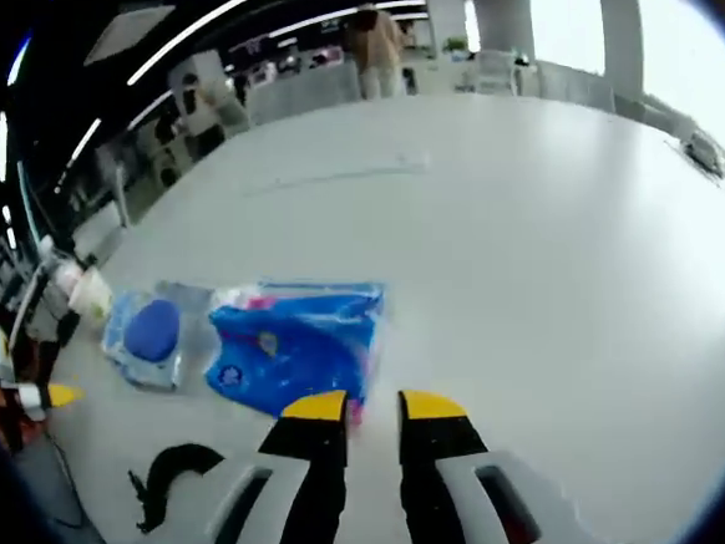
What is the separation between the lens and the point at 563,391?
115 millimetres

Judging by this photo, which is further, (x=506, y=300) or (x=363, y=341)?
(x=506, y=300)

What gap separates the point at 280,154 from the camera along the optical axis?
50.2 centimetres

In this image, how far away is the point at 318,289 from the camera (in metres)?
0.218

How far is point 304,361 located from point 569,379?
0.176 m

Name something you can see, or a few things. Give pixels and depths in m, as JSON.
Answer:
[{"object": "blue tissue pack", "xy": [295, 342], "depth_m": 0.168}]

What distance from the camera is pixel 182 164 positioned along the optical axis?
10.147 feet

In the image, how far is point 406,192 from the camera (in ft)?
0.959

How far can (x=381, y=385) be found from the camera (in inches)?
5.98

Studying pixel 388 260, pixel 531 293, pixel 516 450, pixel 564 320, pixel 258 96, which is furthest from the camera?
pixel 258 96

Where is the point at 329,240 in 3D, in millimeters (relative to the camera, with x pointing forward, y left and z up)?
(260, 33, 31)

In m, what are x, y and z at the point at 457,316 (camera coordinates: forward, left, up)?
(0.173, -0.066, -0.031)

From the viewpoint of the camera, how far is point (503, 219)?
22.9 centimetres

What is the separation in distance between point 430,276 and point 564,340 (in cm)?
11.5

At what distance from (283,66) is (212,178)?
343.7 centimetres

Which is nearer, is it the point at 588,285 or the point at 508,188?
the point at 588,285

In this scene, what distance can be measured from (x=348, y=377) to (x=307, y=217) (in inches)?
8.10

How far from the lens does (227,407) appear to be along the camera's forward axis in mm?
157
